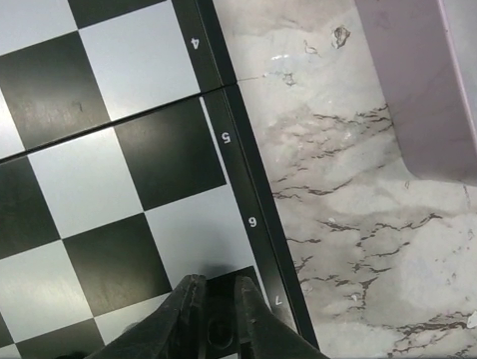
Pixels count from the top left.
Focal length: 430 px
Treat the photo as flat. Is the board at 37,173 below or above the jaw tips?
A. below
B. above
B
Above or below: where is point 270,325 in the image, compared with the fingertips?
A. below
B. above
A
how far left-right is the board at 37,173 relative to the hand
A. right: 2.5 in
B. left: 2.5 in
B
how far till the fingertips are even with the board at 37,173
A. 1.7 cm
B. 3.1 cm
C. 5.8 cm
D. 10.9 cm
B
